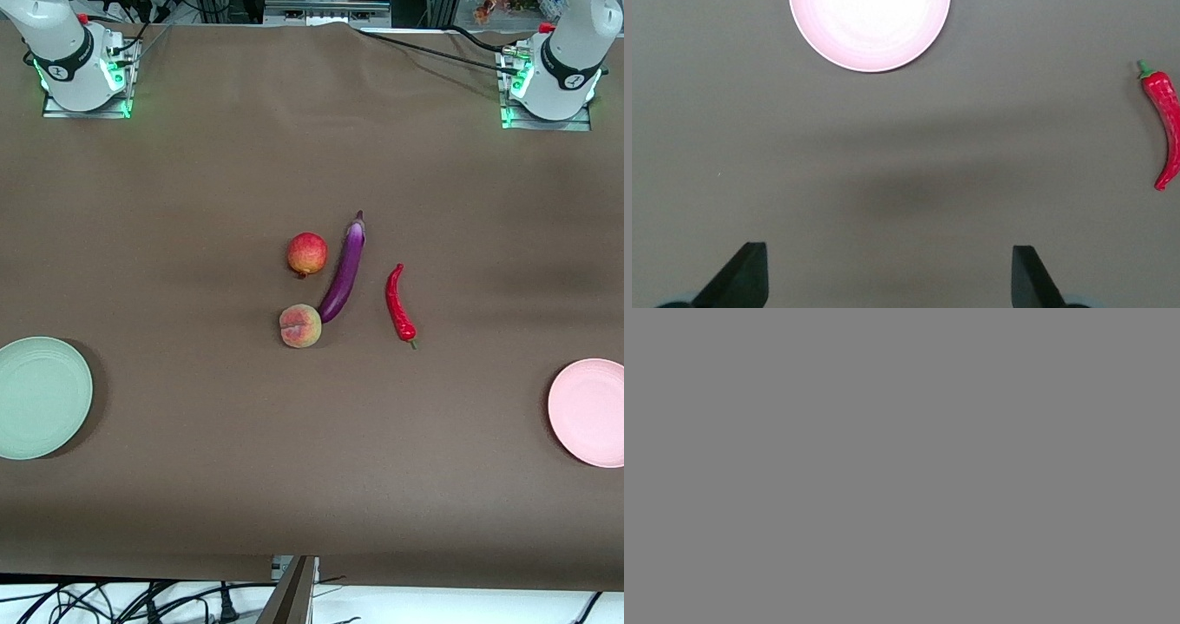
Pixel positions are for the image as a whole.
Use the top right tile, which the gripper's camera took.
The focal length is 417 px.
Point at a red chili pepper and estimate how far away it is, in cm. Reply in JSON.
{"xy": [1168, 125], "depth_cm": 52.6}
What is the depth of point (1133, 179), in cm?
55.0
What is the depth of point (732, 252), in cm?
57.9
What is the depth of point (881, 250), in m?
0.57
